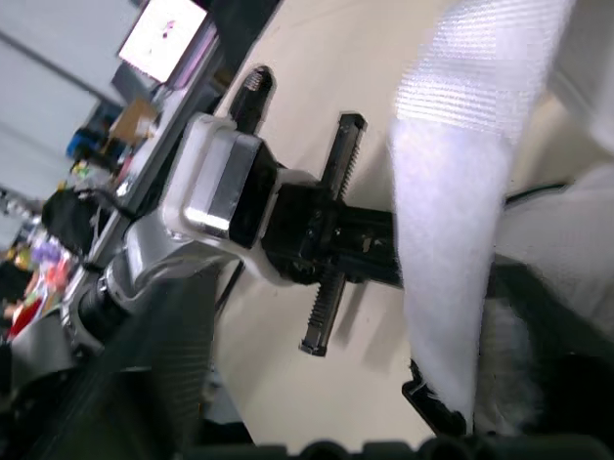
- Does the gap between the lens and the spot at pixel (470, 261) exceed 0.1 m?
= No.
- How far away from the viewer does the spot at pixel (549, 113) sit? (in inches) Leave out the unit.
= 7.1
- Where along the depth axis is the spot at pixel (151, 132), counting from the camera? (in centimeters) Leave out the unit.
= 133.1
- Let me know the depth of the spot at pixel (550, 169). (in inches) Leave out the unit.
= 6.7
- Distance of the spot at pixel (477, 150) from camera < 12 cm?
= Yes.
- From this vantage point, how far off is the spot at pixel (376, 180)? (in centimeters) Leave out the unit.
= 25.8
